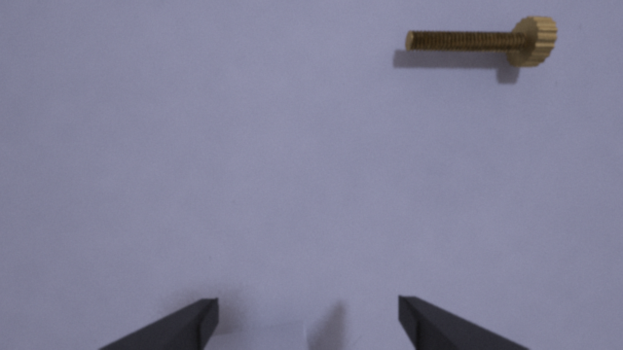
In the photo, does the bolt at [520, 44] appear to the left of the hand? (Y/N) N.
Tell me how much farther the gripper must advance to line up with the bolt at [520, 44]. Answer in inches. 1.8 inches.
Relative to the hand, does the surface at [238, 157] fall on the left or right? Left.
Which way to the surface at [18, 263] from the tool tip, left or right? Left.
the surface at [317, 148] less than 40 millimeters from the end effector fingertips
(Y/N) N.
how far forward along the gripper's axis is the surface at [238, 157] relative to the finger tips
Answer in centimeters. 6.0 centimeters.
